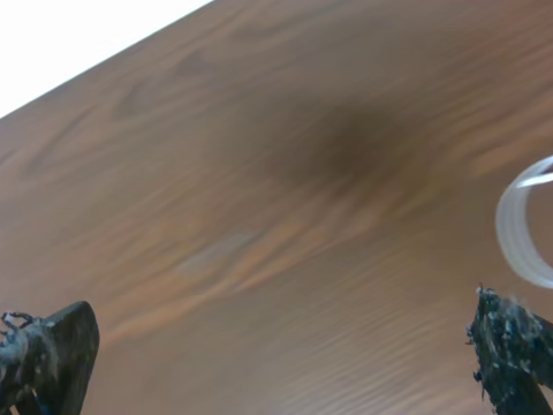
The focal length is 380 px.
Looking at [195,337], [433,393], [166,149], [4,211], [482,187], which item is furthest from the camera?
[4,211]

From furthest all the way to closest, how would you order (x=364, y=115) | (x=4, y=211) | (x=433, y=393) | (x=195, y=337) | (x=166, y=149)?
(x=4, y=211) → (x=166, y=149) → (x=364, y=115) → (x=195, y=337) → (x=433, y=393)

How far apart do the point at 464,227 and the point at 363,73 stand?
7.20 inches

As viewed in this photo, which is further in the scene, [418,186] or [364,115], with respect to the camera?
[364,115]

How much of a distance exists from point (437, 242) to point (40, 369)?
29.7 centimetres

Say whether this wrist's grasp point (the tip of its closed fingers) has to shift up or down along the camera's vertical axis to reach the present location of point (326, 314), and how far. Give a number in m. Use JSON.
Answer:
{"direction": "down", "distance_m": 0.055}

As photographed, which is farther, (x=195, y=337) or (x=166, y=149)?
(x=166, y=149)

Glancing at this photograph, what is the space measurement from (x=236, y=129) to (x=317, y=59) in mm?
115

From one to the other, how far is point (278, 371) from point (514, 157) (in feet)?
0.88

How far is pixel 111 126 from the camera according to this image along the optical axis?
0.44 metres

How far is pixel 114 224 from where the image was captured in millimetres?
399

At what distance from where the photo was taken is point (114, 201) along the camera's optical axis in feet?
1.34

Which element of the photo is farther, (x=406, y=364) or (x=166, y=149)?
(x=166, y=149)

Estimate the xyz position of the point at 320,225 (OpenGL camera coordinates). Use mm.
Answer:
(40, -16, -341)

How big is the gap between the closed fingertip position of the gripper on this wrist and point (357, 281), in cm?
23.4

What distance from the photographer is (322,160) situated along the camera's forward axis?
1.186 feet

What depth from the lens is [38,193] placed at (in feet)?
1.44

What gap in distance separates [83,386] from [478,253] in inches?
11.66

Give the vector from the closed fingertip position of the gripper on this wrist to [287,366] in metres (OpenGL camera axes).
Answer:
(0.009, -0.097, -0.214)

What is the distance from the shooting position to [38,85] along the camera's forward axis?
0.47 meters

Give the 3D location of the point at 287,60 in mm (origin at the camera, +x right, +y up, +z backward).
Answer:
(12, 162, -410)

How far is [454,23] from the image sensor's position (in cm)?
37.2

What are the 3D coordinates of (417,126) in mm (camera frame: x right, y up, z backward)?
(132, 76, -347)

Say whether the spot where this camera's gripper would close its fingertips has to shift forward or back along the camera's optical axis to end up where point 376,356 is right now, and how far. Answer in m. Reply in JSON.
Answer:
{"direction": "forward", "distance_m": 0.199}

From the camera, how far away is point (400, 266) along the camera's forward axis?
31.1 centimetres

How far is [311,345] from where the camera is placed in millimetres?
309

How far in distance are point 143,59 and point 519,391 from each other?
496 mm
